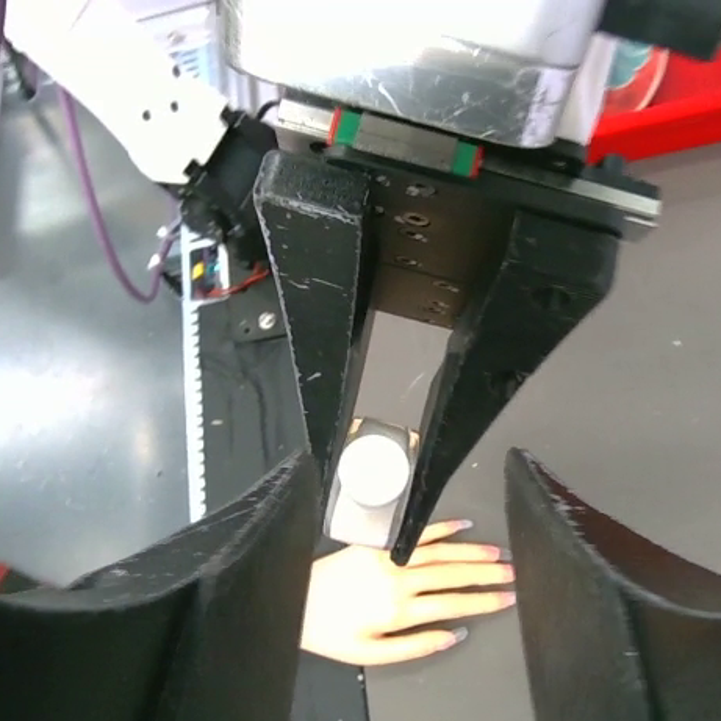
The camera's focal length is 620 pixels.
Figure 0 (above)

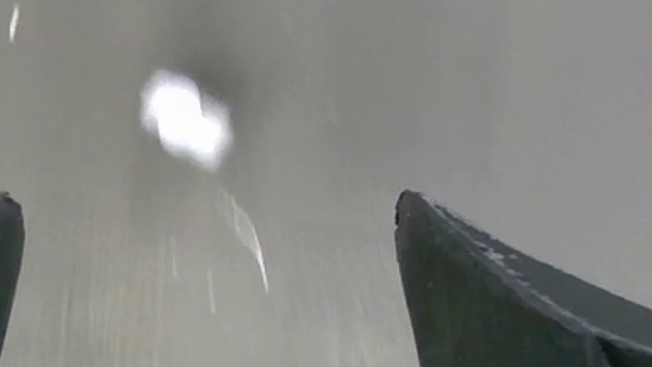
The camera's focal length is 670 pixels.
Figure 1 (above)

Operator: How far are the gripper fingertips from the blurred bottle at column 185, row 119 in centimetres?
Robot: 13.6 centimeters
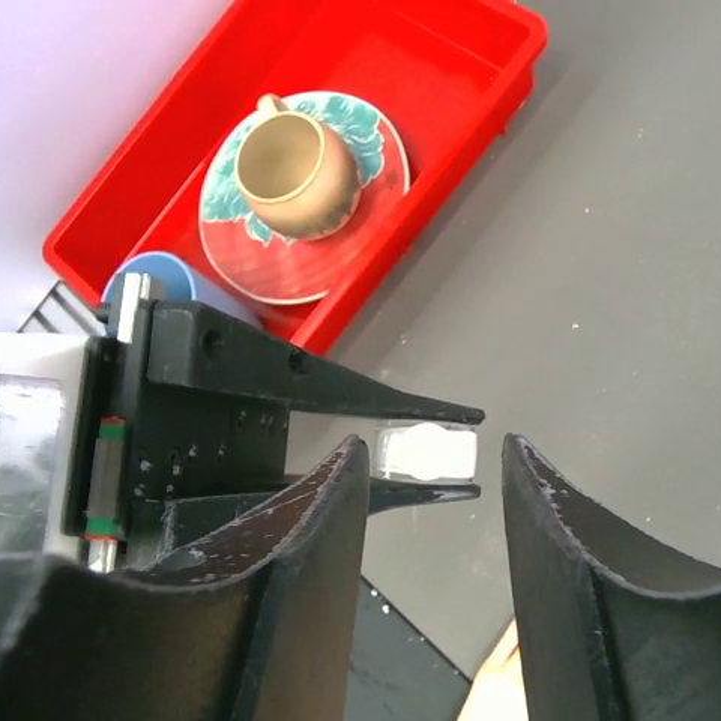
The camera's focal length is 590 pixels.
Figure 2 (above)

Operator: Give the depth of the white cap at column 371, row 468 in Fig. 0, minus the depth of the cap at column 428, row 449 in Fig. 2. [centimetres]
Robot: -6.3 centimeters
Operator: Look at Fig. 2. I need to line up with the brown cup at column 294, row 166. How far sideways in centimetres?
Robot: left by 13.6 centimeters
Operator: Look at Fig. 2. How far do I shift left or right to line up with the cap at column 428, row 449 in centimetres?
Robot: left by 0.4 centimeters
